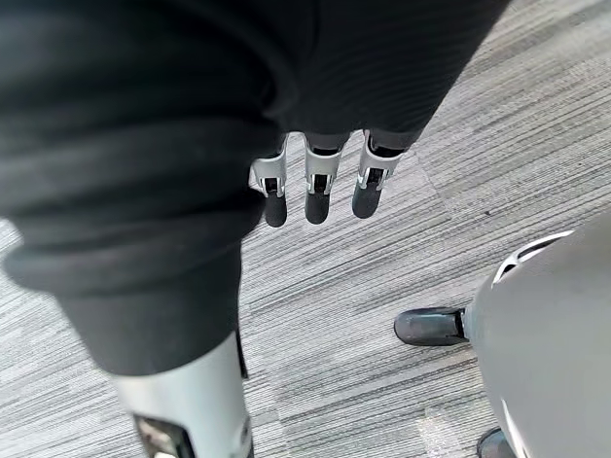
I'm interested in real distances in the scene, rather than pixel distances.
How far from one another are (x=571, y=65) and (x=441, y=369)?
0.646m

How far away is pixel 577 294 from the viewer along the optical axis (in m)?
0.141

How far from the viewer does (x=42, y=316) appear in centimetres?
88.0

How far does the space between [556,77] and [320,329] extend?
690 mm

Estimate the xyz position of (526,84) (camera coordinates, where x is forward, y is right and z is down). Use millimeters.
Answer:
(611, 445, -291)

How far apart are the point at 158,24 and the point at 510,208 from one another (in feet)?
2.159

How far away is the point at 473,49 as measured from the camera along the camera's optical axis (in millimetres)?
74

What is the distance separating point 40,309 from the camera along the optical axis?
2.926 ft

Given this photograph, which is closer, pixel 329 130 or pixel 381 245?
pixel 329 130

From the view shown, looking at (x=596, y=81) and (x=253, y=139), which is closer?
(x=253, y=139)

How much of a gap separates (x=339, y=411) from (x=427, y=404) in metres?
0.165

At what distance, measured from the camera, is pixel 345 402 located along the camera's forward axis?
1.850 ft

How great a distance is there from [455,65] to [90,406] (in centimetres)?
103.4

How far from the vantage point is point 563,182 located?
1.792 feet

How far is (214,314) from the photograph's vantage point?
5.7cm

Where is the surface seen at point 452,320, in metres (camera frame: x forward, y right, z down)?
(0.518, 0.259, 0.161)

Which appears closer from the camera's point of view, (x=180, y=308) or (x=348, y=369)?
(x=180, y=308)

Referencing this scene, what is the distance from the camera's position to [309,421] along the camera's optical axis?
1.883 ft

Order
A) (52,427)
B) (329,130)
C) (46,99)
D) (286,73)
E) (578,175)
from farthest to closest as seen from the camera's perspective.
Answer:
(52,427) → (578,175) → (329,130) → (286,73) → (46,99)

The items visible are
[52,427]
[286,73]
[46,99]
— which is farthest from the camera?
[52,427]

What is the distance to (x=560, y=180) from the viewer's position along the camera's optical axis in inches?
21.61

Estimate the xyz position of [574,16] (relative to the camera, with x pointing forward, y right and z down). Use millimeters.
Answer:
(619, 558, -442)
